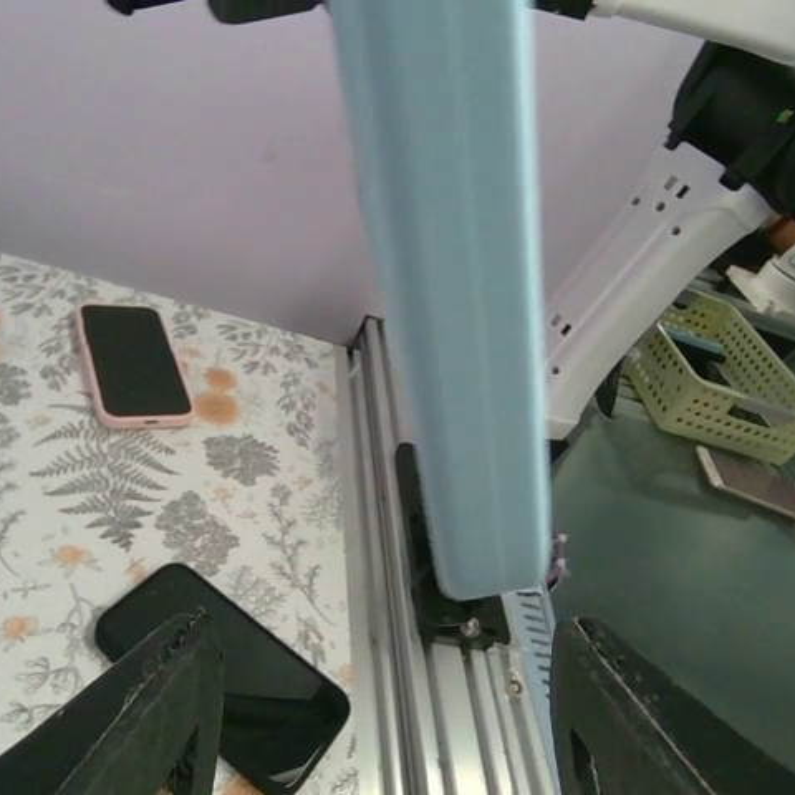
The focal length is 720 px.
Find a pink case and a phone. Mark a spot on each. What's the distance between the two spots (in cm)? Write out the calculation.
Pink case: pixel (126, 423), depth: about 55.1 cm
Phone: pixel (136, 381), depth: about 58.4 cm
Difference in the image plane: about 3.3 cm
Depth difference = 58.4 - 55.1 = 3.3 cm
Straight-line distance = sqrt(difference in the image plane^2 + depth difference^2) = sqrt(3.3^2 + 3.3^2) = 4.7 cm
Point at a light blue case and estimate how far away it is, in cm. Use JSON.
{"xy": [433, 53], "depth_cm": 4.8}
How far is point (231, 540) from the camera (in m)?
0.512
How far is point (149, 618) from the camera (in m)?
0.430
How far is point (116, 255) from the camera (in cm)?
73.9
